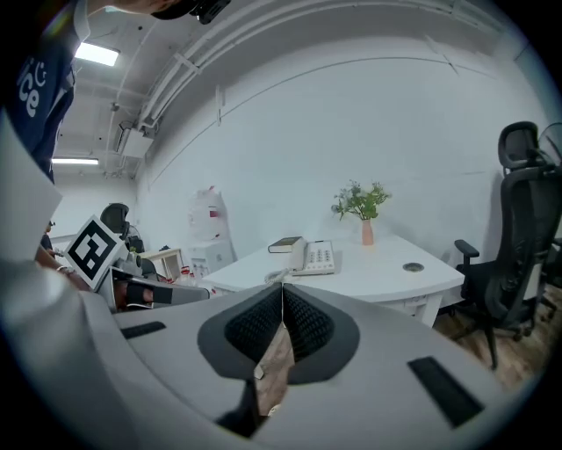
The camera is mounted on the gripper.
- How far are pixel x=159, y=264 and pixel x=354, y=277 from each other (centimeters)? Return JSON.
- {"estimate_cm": 324.7}
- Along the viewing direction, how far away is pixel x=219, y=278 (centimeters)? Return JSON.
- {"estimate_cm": 51.4}
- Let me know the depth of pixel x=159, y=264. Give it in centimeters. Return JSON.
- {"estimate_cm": 206.6}
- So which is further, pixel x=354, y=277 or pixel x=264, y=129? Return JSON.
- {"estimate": "pixel x=264, y=129"}
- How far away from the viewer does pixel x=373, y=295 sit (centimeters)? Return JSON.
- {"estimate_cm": 25.6}
